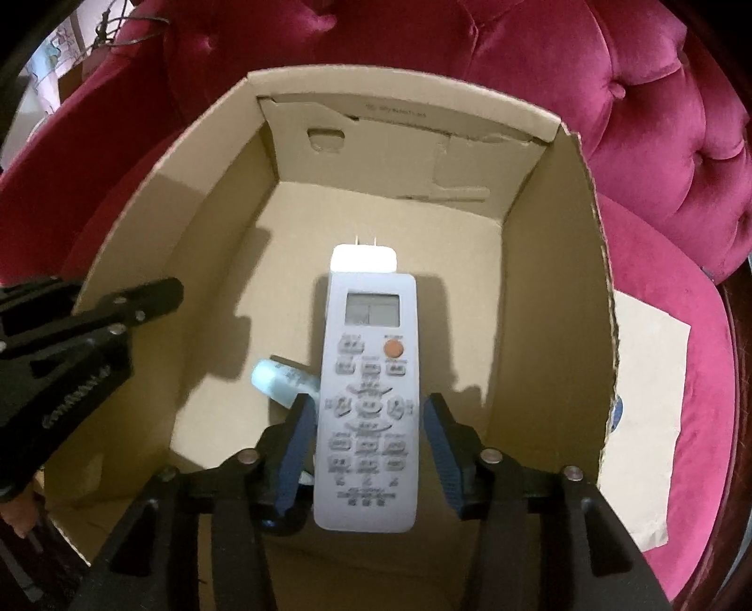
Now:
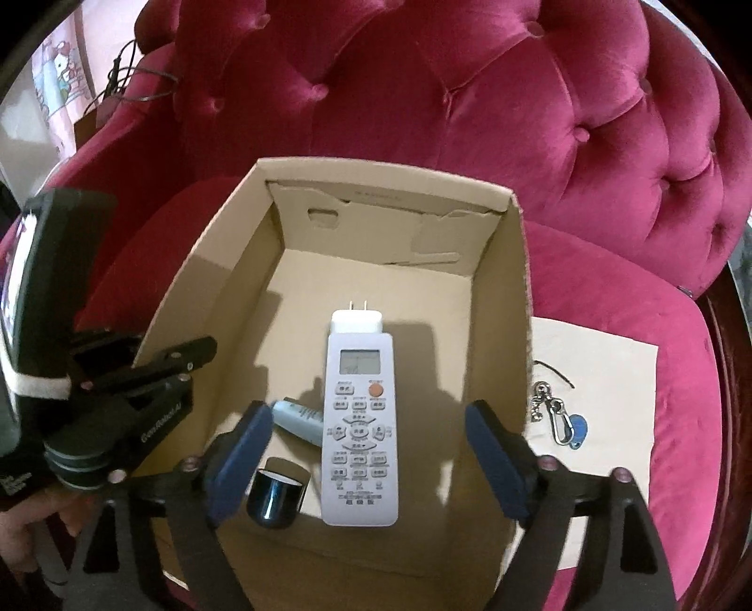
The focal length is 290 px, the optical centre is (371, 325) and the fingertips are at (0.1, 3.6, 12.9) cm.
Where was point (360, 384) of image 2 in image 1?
[372, 340]
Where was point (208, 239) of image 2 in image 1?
[178, 156]
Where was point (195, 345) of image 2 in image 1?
[151, 288]
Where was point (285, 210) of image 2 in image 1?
[280, 132]
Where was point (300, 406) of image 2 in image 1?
[288, 367]
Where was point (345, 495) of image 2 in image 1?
[347, 492]
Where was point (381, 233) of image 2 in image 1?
[397, 159]
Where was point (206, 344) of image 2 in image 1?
[167, 287]
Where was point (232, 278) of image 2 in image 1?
[207, 204]
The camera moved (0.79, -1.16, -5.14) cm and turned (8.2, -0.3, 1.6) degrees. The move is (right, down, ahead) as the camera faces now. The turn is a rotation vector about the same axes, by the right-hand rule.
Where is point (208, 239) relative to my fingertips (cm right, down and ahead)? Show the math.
In image 1: (178, 156)
Lens distortion: too large to triangulate
Depth by eye ≈ 17.4 cm
Right of the camera ≈ -11.4 cm
Down from the camera ≈ -6.1 cm
Offset = (right, down, depth) − fingertips = (-11.4, -6.1, 17.4) − (0.1, 3.6, 12.9) = (-11.5, -9.7, 4.5) cm
Is that point where the fingertips would close? no
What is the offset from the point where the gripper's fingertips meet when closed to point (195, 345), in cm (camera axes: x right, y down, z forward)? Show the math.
In image 1: (151, 288)
Lens distortion: too large to triangulate
Depth by eye ≈ 16.3 cm
Right of the camera ≈ -11.5 cm
Down from the camera ≈ 1.3 cm
Offset = (right, down, depth) − fingertips = (-11.5, 1.3, 16.3) − (0.1, 3.6, 12.9) = (-11.6, -2.3, 3.4) cm
Is that point where the fingertips would close? no
